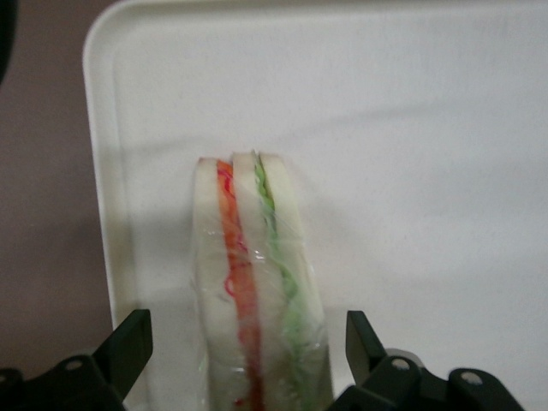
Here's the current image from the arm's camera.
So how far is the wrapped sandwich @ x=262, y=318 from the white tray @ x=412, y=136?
13.5 centimeters

